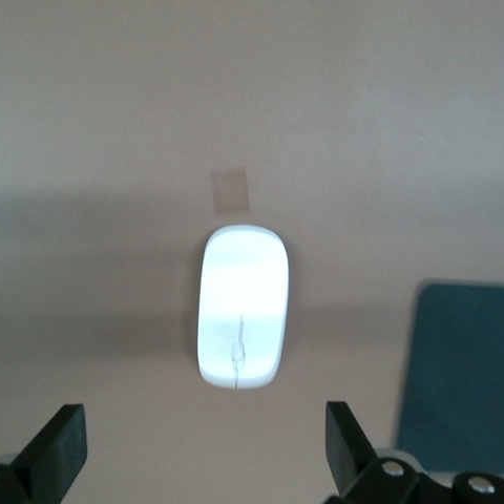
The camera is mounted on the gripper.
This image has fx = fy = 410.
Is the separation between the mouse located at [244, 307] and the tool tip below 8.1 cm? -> no
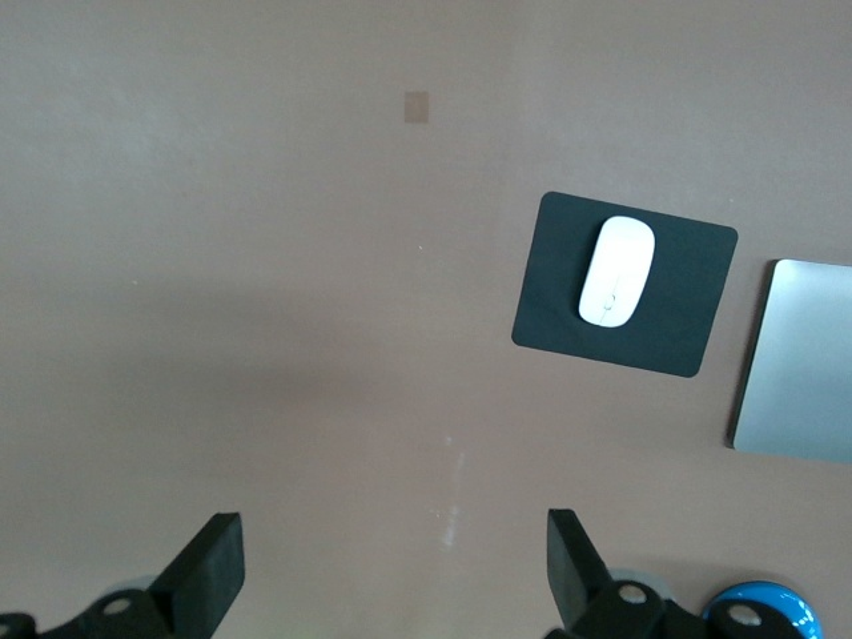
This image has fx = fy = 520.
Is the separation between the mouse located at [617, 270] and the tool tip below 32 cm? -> no
